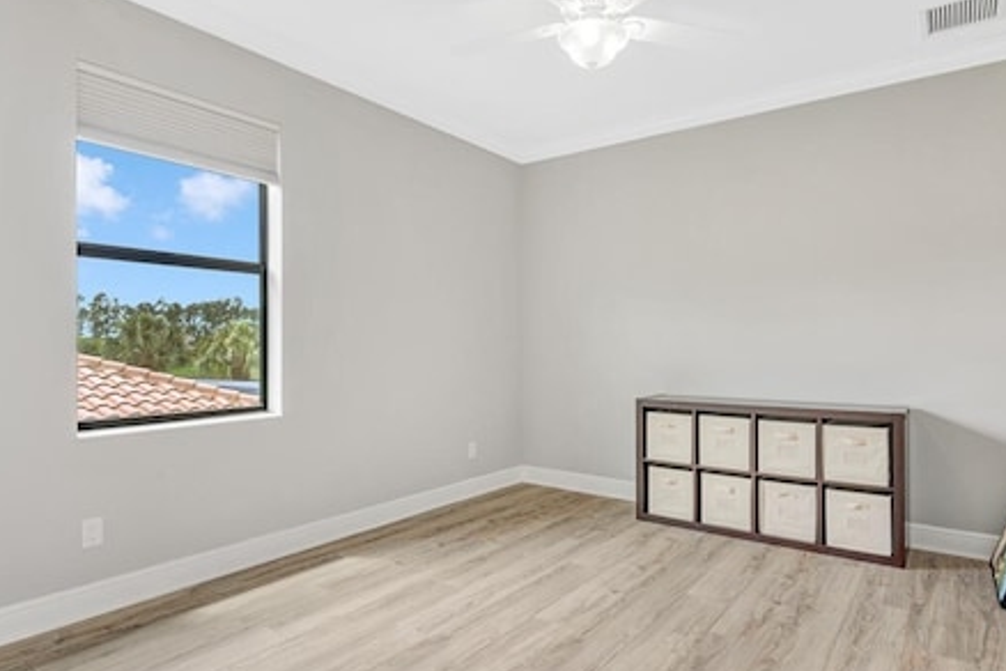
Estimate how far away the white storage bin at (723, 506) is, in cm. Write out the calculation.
Opposite edges: (726, 474), (726, 529)
Physical size ≈ 31.7 cm
Size in pixels = 529 - 474 = 55 px
Focal length ≈ 630 px
Distance = focal length × physical size / size in pixels = 630 × 31.7 / 55 = 363.1 cm
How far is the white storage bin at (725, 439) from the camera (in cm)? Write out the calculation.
Opposite edges: (725, 415), (725, 470)
Physical size ≈ 32.0 cm
Size in pixels = 470 - 415 = 55 px
Distance = focal length × physical size / size in pixels = 630 × 32.0 / 55 = 366.5 cm
